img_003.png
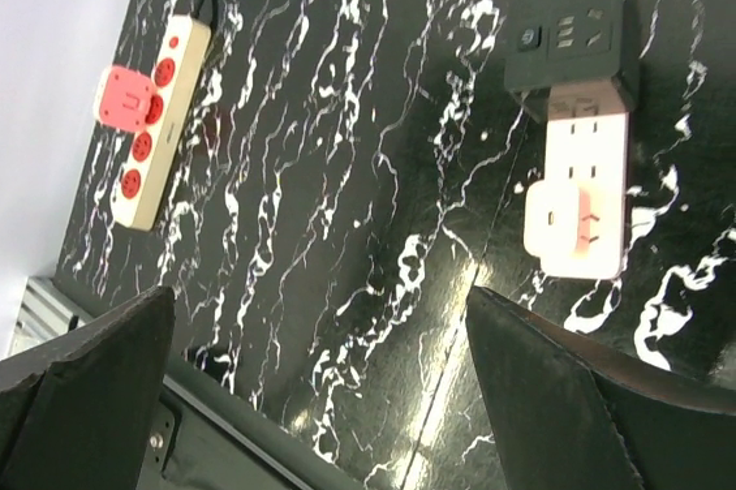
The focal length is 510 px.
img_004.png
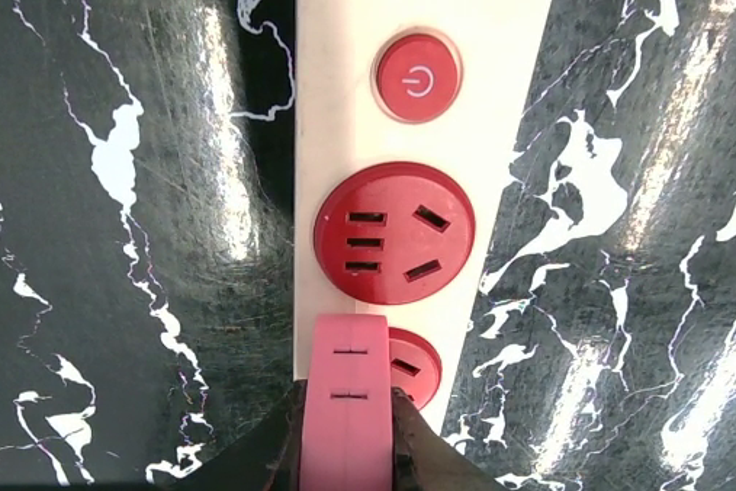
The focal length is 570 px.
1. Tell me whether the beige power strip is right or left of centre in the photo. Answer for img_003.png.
left
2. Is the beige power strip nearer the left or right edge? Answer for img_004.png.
right
